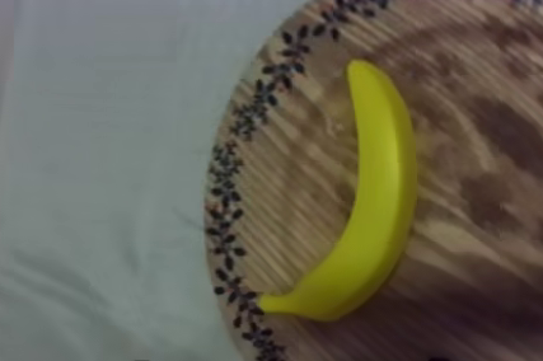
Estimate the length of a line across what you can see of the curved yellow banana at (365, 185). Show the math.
True size ≈ 14.6 cm
Opposite edges: (314, 319), (400, 95)
Size in the image = √((400 - 314)² + (319 - 95)²) = 240 px
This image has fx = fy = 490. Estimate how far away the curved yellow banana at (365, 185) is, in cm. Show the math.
Distance = focal length × true size / size in the image = 490 × 14.6 / 240 = 29.8 cm
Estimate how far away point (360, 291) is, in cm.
28.6
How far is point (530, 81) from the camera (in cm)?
24.9
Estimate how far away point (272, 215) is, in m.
0.32
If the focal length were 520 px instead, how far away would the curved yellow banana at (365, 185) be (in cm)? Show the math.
Distance = focal length × true size / size in the image = 520 × 14.6 / 240 = 31.6 cm
